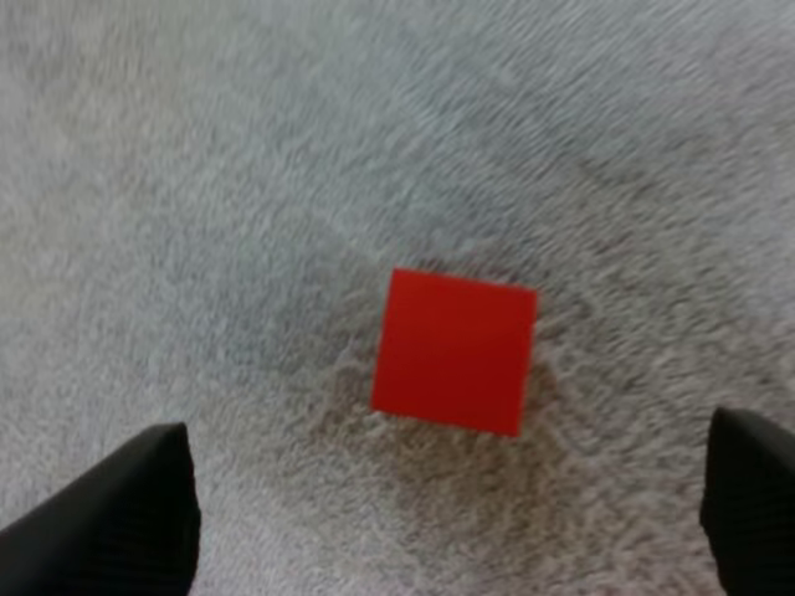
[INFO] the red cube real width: 38 mm
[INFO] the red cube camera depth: 194 mm
